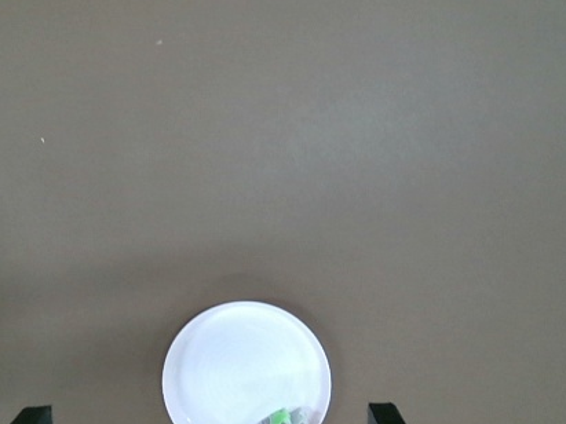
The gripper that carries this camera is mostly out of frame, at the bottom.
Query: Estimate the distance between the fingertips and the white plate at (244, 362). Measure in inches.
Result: 17.3 inches
